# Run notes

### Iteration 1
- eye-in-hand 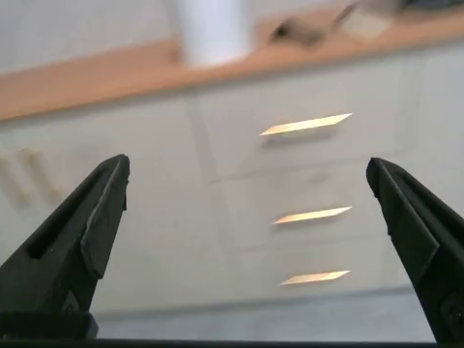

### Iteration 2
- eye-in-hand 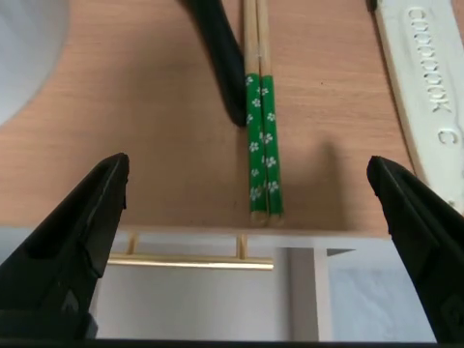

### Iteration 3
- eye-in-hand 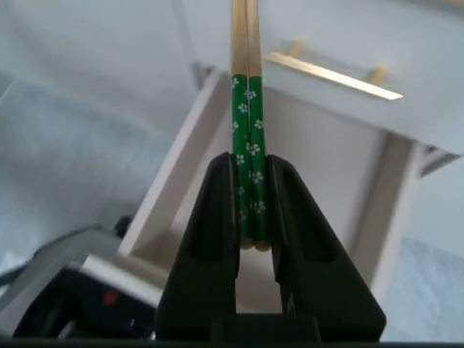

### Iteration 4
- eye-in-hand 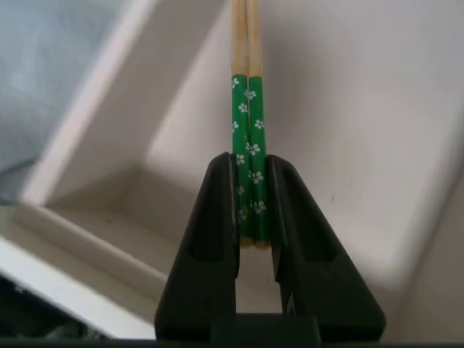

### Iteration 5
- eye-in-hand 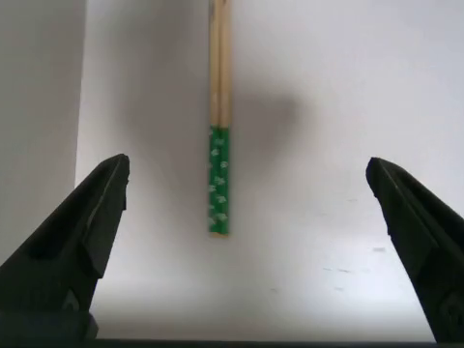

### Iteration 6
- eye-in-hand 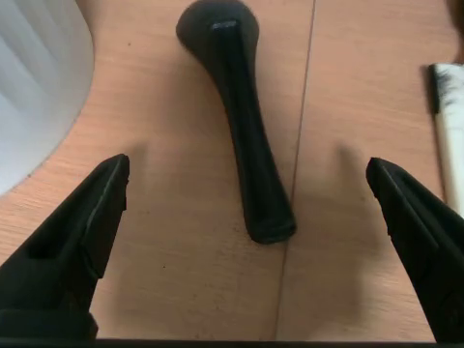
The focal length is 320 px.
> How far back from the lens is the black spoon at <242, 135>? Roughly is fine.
Around 7 inches
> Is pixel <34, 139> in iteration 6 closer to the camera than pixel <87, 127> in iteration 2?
Yep
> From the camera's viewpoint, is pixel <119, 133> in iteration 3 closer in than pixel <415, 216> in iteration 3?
Nope
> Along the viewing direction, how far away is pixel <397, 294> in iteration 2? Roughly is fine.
Around 36 inches
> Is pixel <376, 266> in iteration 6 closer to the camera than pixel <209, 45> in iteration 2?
Yep
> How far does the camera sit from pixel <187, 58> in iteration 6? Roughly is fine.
Around 8 inches
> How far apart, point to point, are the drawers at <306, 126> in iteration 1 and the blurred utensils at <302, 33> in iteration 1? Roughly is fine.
Around 8 inches
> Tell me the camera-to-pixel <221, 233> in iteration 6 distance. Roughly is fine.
Around 6 inches
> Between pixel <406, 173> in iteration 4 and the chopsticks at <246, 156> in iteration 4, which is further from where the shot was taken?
Pixel <406, 173> in iteration 4
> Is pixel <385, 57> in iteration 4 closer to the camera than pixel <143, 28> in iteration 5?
Nope
